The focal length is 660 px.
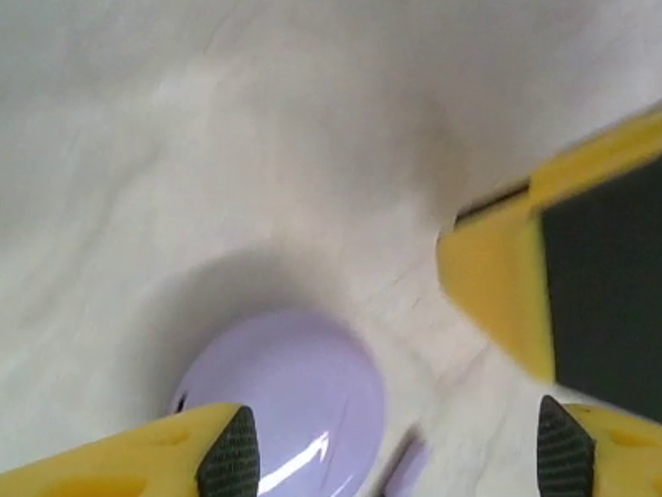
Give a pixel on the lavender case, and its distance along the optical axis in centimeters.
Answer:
[287,414], 13.5 centimeters

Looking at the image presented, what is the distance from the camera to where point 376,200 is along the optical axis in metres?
0.17

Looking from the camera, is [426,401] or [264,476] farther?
[426,401]

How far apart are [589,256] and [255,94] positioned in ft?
0.25

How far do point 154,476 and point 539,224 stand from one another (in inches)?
3.09

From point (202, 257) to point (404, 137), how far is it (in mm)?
62

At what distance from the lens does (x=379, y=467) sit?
0.595 ft

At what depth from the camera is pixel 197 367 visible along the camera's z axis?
13.5cm

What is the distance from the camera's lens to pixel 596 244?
0.12 m

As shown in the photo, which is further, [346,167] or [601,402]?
[346,167]

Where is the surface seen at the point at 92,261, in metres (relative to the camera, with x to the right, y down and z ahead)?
(-0.045, 0.002, 0.130)

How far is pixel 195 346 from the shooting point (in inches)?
5.71

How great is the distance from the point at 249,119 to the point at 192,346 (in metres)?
0.05

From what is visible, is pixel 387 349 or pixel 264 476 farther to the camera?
pixel 387 349

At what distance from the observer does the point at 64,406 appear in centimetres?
13.2

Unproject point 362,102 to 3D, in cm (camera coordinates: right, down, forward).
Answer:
(0.8, -3.6, 16.0)

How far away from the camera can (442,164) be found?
0.585 feet

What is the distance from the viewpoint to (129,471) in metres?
0.07
